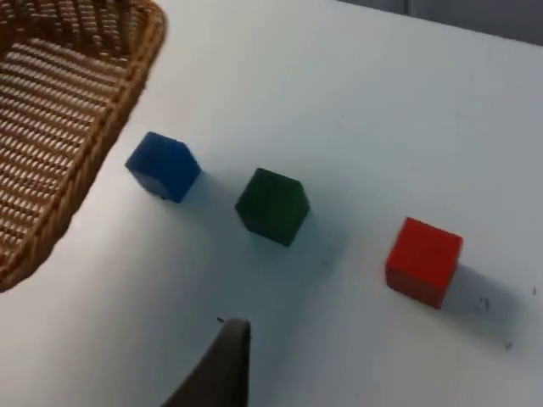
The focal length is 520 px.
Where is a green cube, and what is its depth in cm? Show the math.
Location: (272, 207)
Opposite edges: (244, 190), (303, 221)
Span in pixels = √((303 − 244)² + (221 − 190)²) = 67 px
True span ≈ 6.7 cm
Distance from the camera = focal length × true span / span in pixels = 520 × 6.7 / 67 = 52.0 cm
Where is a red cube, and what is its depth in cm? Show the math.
Location: (422, 258)
Opposite edges: (409, 295), (435, 228)
Span in pixels = √((435 − 409)² + (295 − 228)²) = 72 px
True span ≈ 6.5 cm
Distance from the camera = focal length × true span / span in pixels = 520 × 6.5 / 72 = 46.9 cm
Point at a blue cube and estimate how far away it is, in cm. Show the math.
Location: (163, 164)
Opposite edges: (137, 148), (191, 184)
Span in pixels = √((191 − 137)² + (184 − 148)²) = 65 px
True span ≈ 7.1 cm
Distance from the camera = focal length × true span / span in pixels = 520 × 7.1 / 65 = 56.8 cm
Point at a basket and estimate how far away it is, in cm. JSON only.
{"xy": [76, 57], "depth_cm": 51.4}
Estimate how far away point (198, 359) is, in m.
0.482
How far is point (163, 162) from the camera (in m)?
0.532
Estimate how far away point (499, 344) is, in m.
0.436
